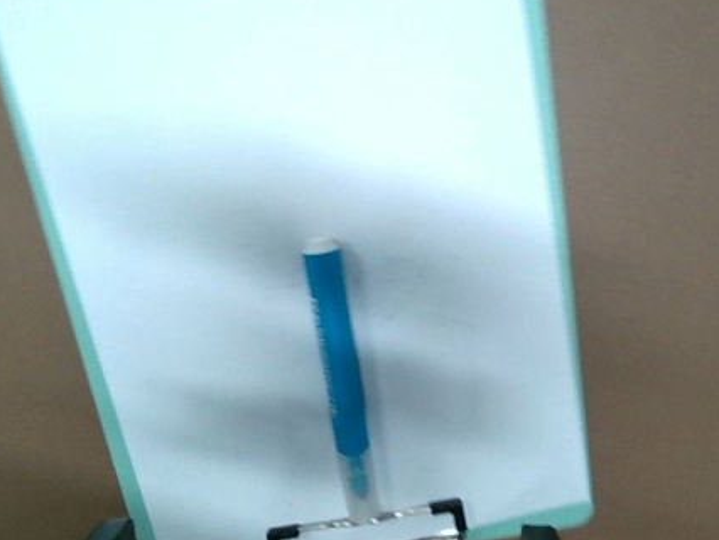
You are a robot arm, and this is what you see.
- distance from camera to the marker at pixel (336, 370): 28.4cm
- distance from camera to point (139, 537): 31.5cm
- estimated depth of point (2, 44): 27.3cm
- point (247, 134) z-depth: 27.8cm
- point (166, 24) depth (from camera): 27.1cm
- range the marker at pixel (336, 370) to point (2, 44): 19.2cm
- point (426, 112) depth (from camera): 27.5cm
